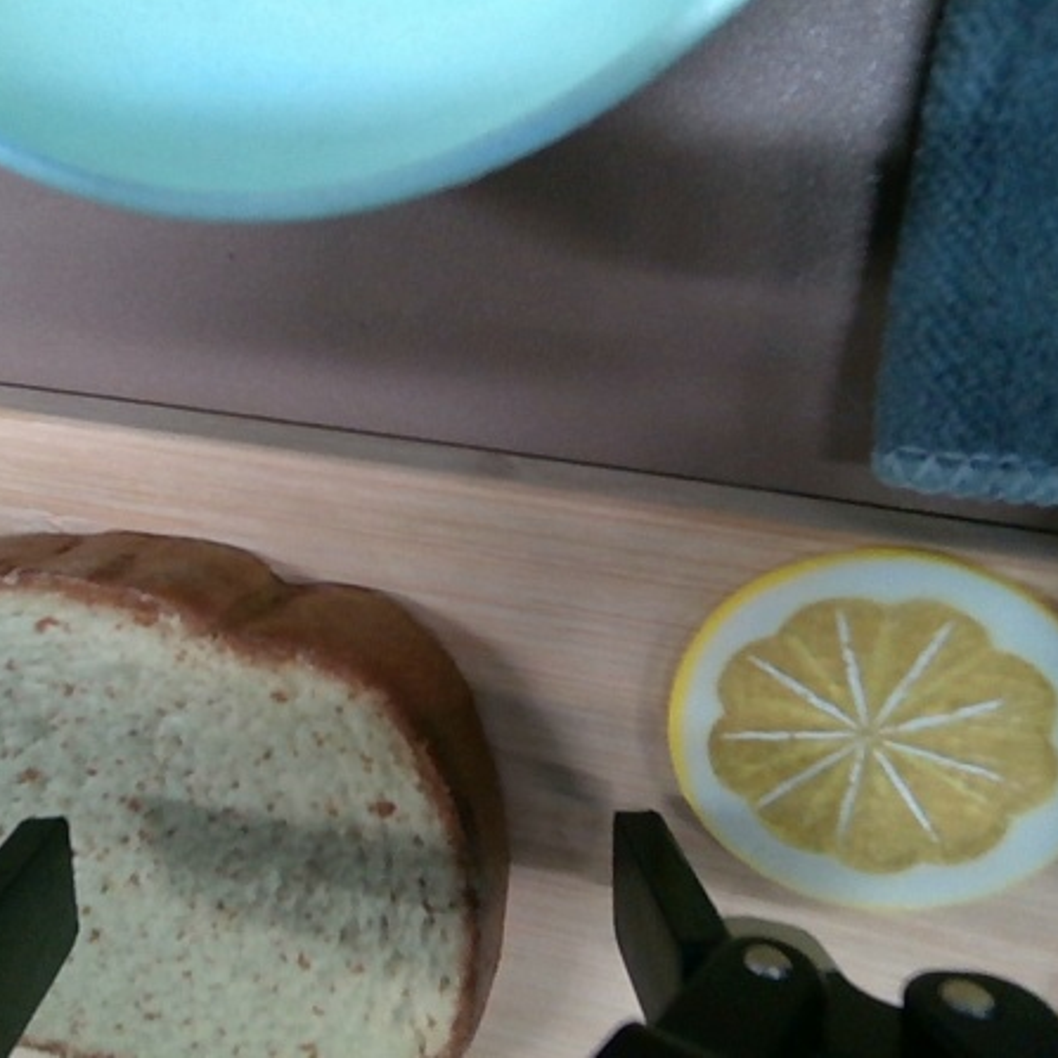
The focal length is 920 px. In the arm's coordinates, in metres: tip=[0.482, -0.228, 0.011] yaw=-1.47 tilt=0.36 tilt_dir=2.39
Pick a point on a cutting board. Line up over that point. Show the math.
Cutting board: at (566, 583)
Spot straight below the gripper: (344, 827)
Offset right in the image ≈ 0.036 m
Offset up in the image ≈ 0.052 m
Image right, in the arm's axes = (cos(yaw), sin(yaw)) = (cos(-1.47), sin(-1.47)) = (0.101, -0.995)
Image up, in the arm's axes = (-sin(yaw), cos(yaw)) = (0.995, 0.101)
Move = offset right × image right + offset up × image up = 0.036 × (0.101, -0.995) + 0.052 × (0.995, 0.101) = (0.055, -0.031) m
Target = tip + move = (0.482, -0.228) + (0.055, -0.031) = (0.537, -0.259) m
Distance to move = √(0.055² + (-0.031)²) = 0.063 m
Already lined up (within 0.02 m)? 0.063 ≥ 0.02, so no
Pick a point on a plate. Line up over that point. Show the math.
Plate: at (192, 69)
Spot straight below the gripper: (344, 827)
Offset right in the image ≈ -0.011 m
Offset up in the image ≈ 0.123 m
Image right, in the arm's axes = (cos(yaw), sin(yaw)) = (cos(-1.47), sin(-1.47)) = (0.101, -0.995)
Image up, in the arm's axes = (-sin(yaw), cos(yaw)) = (0.995, 0.101)
Move = offset right × image right + offset up × image up = -0.011 × (0.101, -0.995) + 0.123 × (0.995, 0.101) = (0.121, 0.023) m
Target = tip + move = (0.482, -0.228) + (0.121, 0.023) = (0.603, -0.205) m
Distance to move = √(0.121² + 0.023²) = 0.123 m
Already lined up (within 0.02 m)? 0.123 ≥ 0.02, so no
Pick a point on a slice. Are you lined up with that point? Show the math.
Slice: at (261, 756)
Spot straight below the gripper: (344, 827)
Offset right in the image ≈ -0.008 m
Offset up in the image ≈ 0.024 m
Image right, in the arm's axes = (cos(yaw), sin(yaw)) = (cos(-1.47), sin(-1.47)) = (0.101, -0.995)
Image up, in the arm's axes = (-sin(yaw), cos(yaw)) = (0.995, 0.101)
Move = offset right × image right + offset up × image up = -0.008 × (0.101, -0.995) + 0.024 × (0.995, 0.101) = (0.023, 0.010) m
Target = tip + move = (0.482, -0.228) + (0.023, 0.010) = (0.505, -0.218) m
Distance to move = √(0.023² + 0.010²) = 0.025 m
Lined up (within 0.02 m)? 0.025 ≥ 0.02, so no
